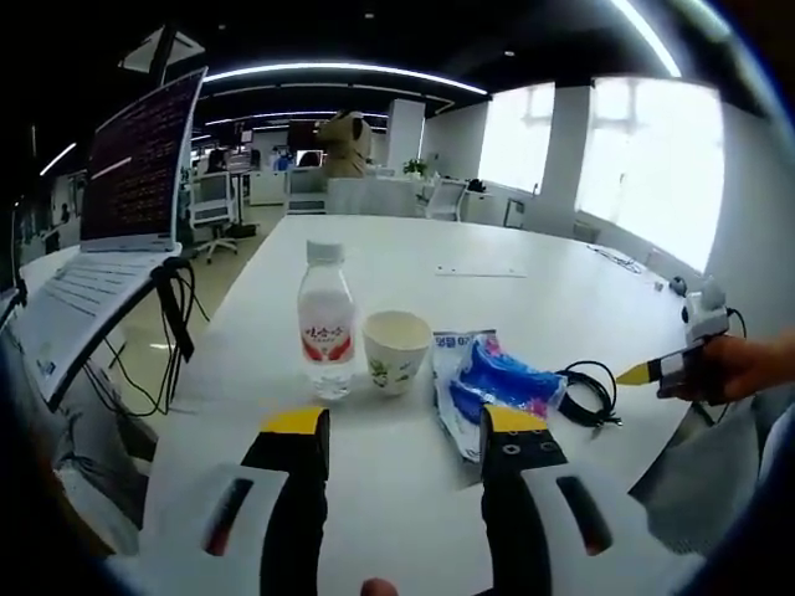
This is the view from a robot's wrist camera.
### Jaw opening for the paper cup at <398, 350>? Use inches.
Looks like 2.5 in.

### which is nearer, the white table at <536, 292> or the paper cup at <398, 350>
It looks like the paper cup is nearer.

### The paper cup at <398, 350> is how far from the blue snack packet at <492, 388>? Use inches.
About 5.2 in apart.

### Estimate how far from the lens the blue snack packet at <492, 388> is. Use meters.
Looks like 0.289 m.

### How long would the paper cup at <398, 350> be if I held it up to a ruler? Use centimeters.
About 9.5 cm, I think.

